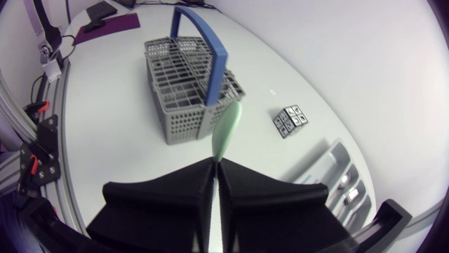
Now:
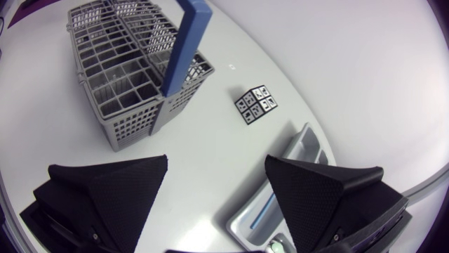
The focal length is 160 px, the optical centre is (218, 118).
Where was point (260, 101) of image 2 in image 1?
[292, 117]
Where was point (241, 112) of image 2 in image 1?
[278, 128]
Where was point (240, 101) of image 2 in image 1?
[277, 118]
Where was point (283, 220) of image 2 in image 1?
hidden
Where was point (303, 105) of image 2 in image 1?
[339, 125]
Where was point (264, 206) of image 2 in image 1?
hidden
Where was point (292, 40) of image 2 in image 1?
[325, 64]
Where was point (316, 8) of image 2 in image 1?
[340, 29]
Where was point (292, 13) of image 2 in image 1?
[321, 38]
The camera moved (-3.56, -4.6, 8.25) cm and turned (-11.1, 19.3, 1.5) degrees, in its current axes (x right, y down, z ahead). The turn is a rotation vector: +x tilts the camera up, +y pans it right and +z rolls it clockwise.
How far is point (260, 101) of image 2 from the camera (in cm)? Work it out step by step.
Match in image 1: (292, 117)
Lens distortion: too large to triangulate
Depth ≈ 32.0 cm
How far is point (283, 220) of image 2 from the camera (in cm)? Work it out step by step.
Match in image 1: hidden, so can't triangulate
Depth ≈ 23.7 cm
